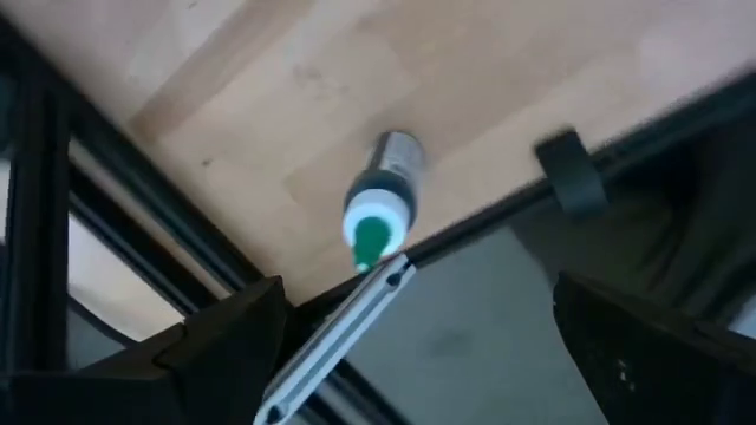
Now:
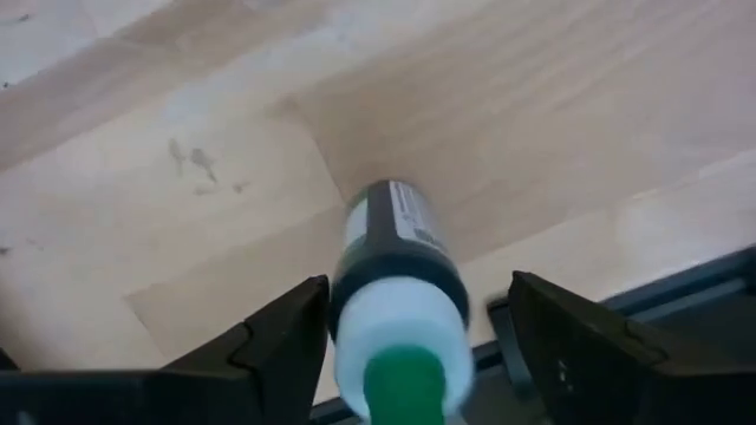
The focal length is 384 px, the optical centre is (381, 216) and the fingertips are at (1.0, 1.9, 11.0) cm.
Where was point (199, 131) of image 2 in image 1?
[310, 56]
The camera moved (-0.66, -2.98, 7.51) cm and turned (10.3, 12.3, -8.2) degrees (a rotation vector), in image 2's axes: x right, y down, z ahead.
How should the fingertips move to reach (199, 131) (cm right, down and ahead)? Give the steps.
Match in image 1: (310, 56)
Lens distortion: small
With the camera's turn undone = (310, 56) rotated by (-10.3, -12.3, 8.2) degrees = (246, 111)
Parallax in x = 246 - 199 = 47 px
Pixels from centre = 246 - 381 = -135 px
Depth = (focal length · move right - pixels from centre · move ahead) / parallax = (384 · (-0.66) - (-135) · 7.51) / 47 = (-253.44 - (-1013.85)) / 47 = 760.41 / 47 = 16.2 cm
Right of the camera = (x - centre x) · depth / focal length = (199 - 381) · 16.2 / 384 = -7.7 cm
Down from the camera = (y - centre y) · depth / focal length = (131 - 216) · 16.2 / 384 = -3.6 cm
From the fingertips = (right, down, depth) - fingertips = (-7.7, -3.6, 16.2) - (1.0, 1.9, 11.0) = (-8.7, -5.5, 5.2) cm
Between the fingers? no
